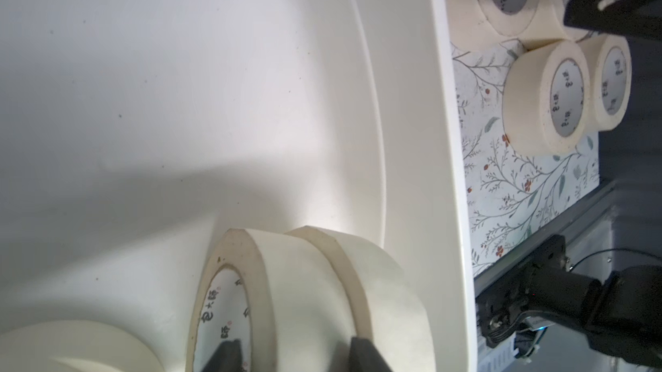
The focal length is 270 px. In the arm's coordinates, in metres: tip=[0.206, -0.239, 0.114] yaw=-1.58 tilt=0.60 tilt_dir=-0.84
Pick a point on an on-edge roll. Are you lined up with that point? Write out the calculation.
On-edge roll: pixel (279, 307)
Spot straight below the gripper: (291, 353)
Gap right in the image ≈ -0.007 m
Gap up in the image ≈ 0.021 m
Image right, in the arm's axes = (cos(yaw), sin(yaw)) = (cos(-1.58), sin(-1.58)) = (-0.009, -1.000)
Image up, in the arm's axes = (-sin(yaw), cos(yaw)) = (1.000, -0.009)
Move = gap right × image right + gap up × image up = -0.007 × (-0.009, -1.000) + 0.021 × (1.000, -0.009) = (0.021, 0.007) m
Goal = tip + move = (0.206, -0.239) + (0.021, 0.007) = (0.227, -0.232) m
Distance to move = √(0.021² + 0.007²) = 0.022 m
Lined up (within 0.02 m)? 0.022 ≥ 0.02, so no
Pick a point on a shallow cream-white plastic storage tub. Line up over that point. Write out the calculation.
Shallow cream-white plastic storage tub: pixel (140, 106)
Spot straight below the gripper: (291, 353)
Gap right in the image ≈ -0.046 m
Gap up in the image ≈ 0.097 m
Image right, in the arm's axes = (cos(yaw), sin(yaw)) = (cos(-1.58), sin(-1.58)) = (-0.009, -1.000)
Image up, in the arm's axes = (-sin(yaw), cos(yaw)) = (1.000, -0.009)
Move = gap right × image right + gap up × image up = -0.046 × (-0.009, -1.000) + 0.097 × (1.000, -0.009) = (0.097, 0.045) m
Goal = tip + move = (0.206, -0.239) + (0.097, 0.045) = (0.303, -0.194) m
Distance to move = √(0.097² + 0.045²) = 0.107 m
Lined up before moving (within 0.02 m)? 0.107 ≥ 0.02, so no
